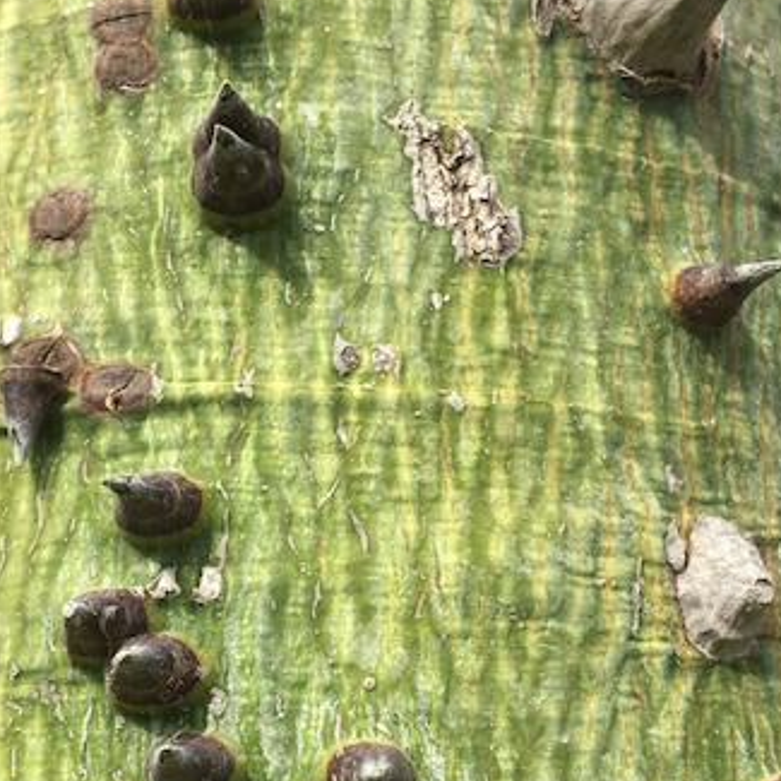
Relative to the camera, the dry bark flake at (457,188) sits at a depth of 20in.
